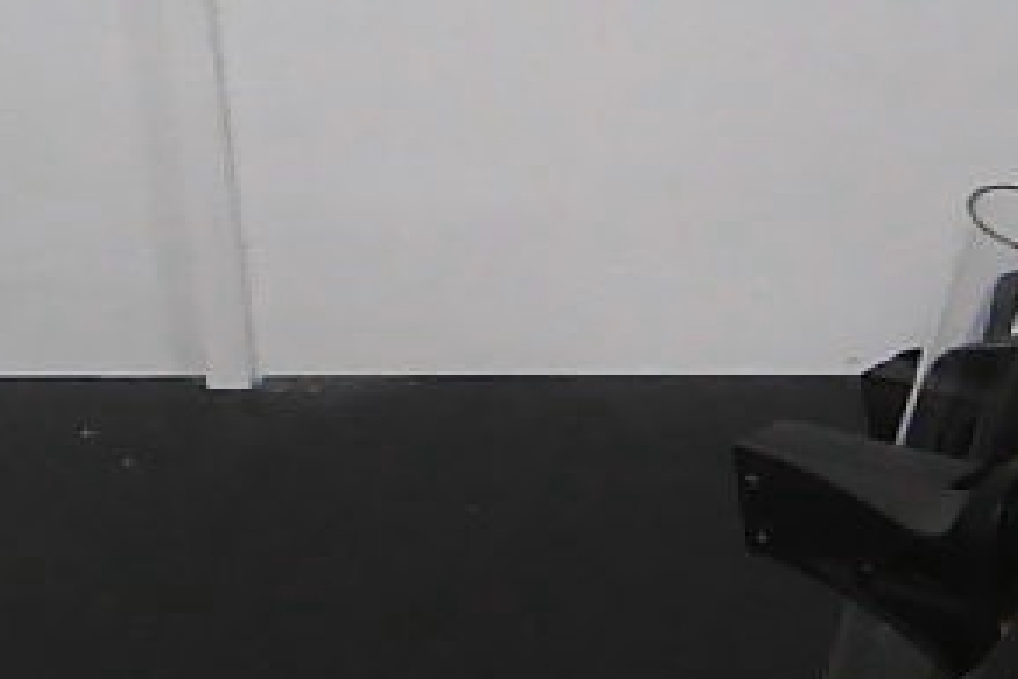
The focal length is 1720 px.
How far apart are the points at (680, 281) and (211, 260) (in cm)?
26.4
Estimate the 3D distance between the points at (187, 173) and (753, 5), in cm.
32.4
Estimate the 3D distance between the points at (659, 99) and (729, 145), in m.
0.047
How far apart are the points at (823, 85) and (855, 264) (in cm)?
11.0
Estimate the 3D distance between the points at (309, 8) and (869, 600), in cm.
69.6
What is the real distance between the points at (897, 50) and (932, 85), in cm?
2.9
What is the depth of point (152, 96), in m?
0.933
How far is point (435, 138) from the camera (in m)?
0.945
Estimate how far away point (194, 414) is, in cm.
97.5
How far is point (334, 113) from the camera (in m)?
0.940
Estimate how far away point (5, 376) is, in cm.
101.3
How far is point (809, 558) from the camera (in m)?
0.287
